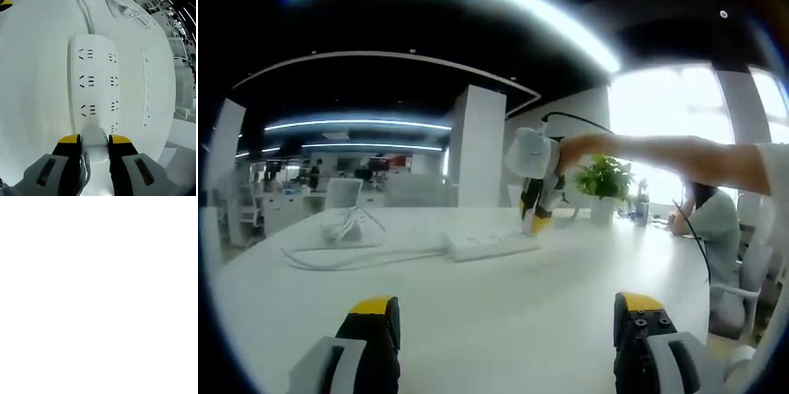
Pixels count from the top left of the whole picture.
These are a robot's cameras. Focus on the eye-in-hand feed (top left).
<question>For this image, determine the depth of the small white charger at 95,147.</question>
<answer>About 3.4 inches.</answer>
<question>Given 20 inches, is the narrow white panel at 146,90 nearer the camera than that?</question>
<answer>Yes.</answer>
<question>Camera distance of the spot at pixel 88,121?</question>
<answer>About 5.4 inches.</answer>
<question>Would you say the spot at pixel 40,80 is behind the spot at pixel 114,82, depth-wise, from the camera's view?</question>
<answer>No.</answer>
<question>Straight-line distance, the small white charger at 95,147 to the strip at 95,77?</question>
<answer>About 4.0 inches.</answer>
